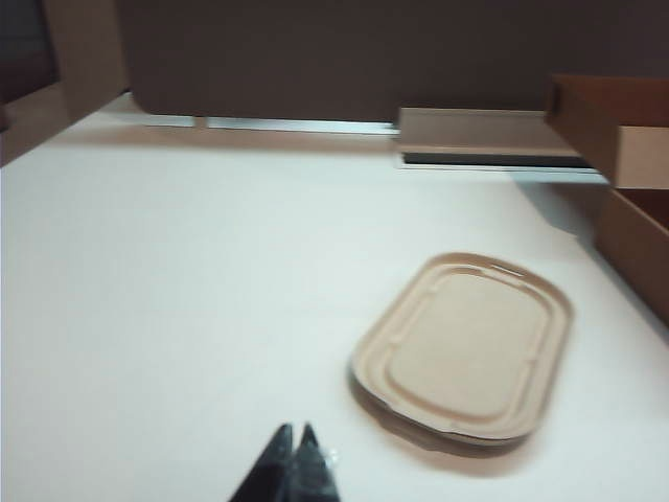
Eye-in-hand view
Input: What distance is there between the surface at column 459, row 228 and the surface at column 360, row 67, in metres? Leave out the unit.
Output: 0.346
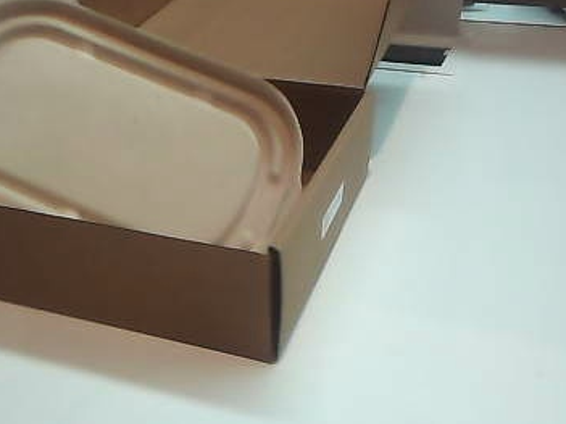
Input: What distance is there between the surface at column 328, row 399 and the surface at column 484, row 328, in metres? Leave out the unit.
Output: 0.089
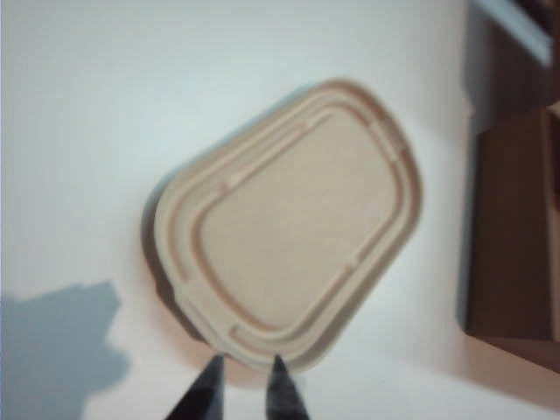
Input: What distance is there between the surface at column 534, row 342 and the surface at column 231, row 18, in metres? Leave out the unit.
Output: 0.293
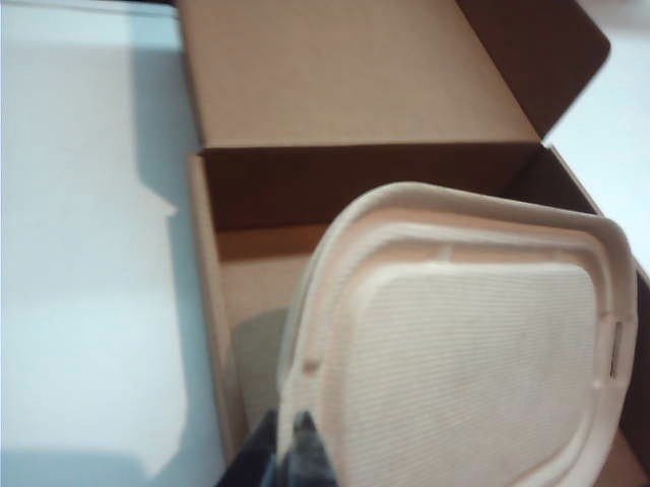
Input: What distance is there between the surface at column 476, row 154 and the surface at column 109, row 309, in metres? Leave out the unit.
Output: 0.210
